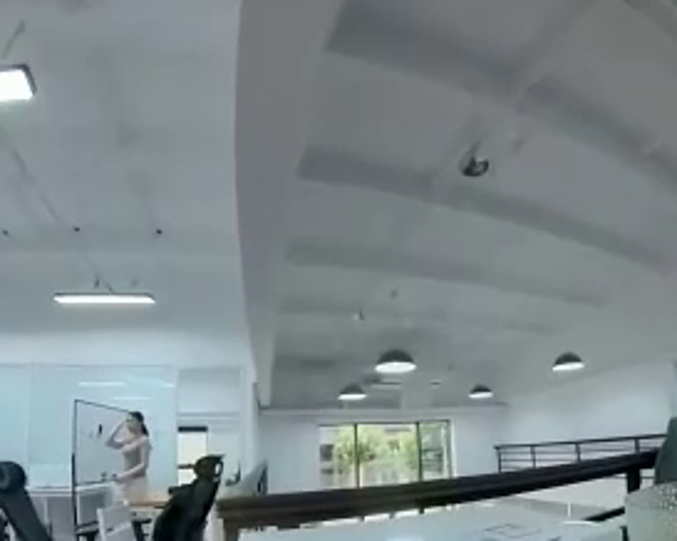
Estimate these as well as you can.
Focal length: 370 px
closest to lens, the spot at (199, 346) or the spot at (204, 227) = spot at (204, 227)
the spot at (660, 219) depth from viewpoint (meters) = 4.35
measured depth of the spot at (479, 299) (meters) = 6.64
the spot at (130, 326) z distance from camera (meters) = 6.82
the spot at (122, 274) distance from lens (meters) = 6.59
